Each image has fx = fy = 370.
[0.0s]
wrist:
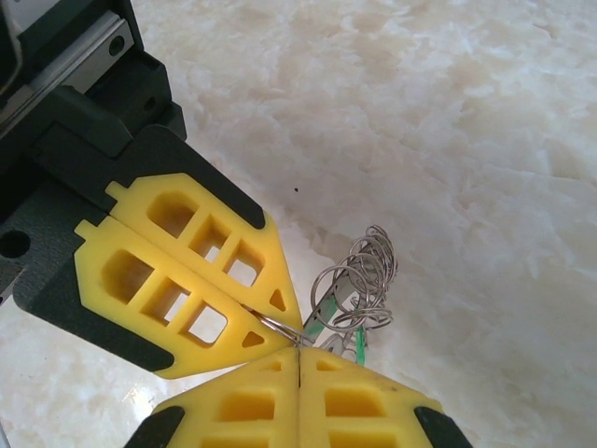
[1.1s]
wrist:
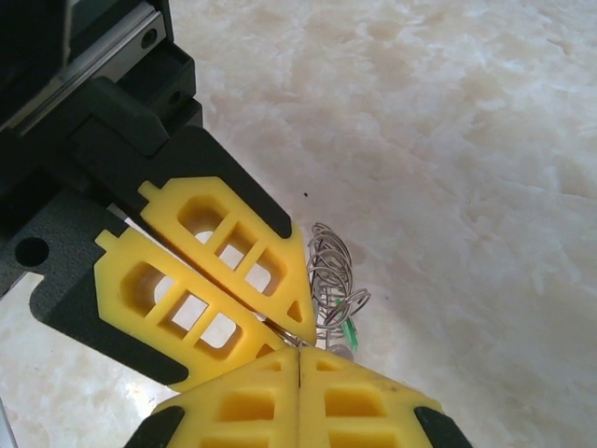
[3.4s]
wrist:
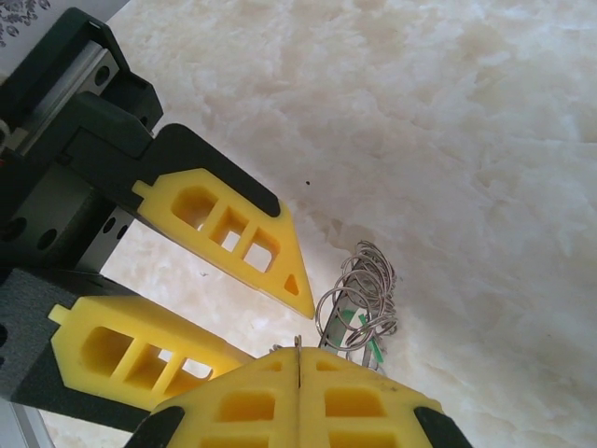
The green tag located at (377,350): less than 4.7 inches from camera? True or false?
False.
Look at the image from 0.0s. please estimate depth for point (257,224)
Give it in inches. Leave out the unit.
4.0
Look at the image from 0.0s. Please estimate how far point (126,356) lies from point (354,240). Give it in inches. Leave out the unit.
8.9
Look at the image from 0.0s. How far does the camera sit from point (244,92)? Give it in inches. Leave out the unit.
15.6
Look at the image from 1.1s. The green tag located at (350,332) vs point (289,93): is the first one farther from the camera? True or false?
False.
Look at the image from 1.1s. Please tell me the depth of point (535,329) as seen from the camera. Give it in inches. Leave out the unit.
9.9
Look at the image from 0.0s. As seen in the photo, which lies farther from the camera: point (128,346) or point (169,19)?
point (169,19)
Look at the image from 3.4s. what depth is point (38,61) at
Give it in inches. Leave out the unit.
3.5
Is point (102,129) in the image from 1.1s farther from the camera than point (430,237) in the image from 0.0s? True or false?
False.
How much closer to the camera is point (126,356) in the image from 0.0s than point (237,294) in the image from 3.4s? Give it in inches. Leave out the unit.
8.2
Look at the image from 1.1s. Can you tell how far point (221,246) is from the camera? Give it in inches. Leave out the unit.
3.7
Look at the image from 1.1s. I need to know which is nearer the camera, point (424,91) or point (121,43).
point (121,43)
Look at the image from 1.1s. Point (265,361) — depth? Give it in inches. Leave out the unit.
3.2
